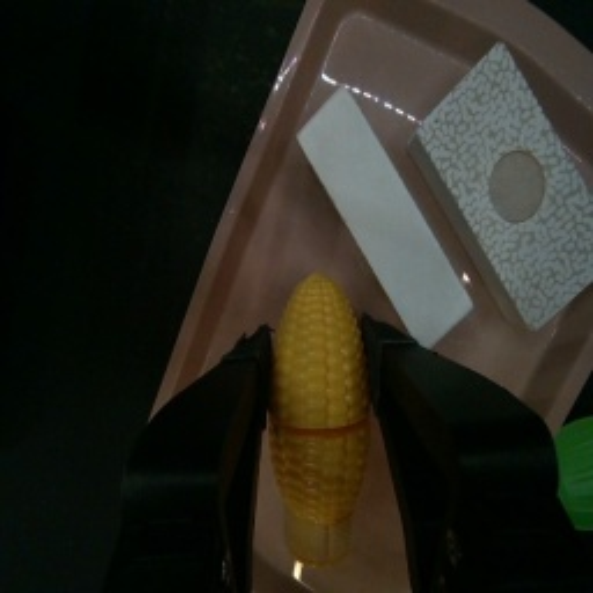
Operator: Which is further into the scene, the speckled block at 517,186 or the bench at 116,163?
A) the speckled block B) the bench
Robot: B)
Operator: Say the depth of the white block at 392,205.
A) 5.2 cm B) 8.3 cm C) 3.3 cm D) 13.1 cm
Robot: D)
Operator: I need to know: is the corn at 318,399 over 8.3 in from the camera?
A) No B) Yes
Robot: A)
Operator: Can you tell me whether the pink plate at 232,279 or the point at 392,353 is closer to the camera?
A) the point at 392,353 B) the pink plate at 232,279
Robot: A)
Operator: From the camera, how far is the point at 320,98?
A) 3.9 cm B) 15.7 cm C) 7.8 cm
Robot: B)
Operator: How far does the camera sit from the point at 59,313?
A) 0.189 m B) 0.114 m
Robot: A)
